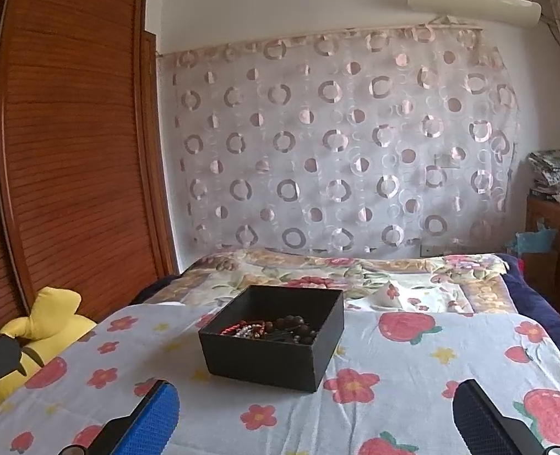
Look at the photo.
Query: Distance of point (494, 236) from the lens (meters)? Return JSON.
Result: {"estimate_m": 1.901}
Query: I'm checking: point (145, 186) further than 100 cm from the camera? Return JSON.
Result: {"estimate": true}
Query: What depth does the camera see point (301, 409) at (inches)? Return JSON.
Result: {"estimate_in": 10.9}
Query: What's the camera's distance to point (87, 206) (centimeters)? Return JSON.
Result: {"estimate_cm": 104.6}
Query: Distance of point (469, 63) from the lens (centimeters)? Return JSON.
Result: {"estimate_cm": 172.8}
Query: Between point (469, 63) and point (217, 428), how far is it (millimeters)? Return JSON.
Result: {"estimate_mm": 2286}
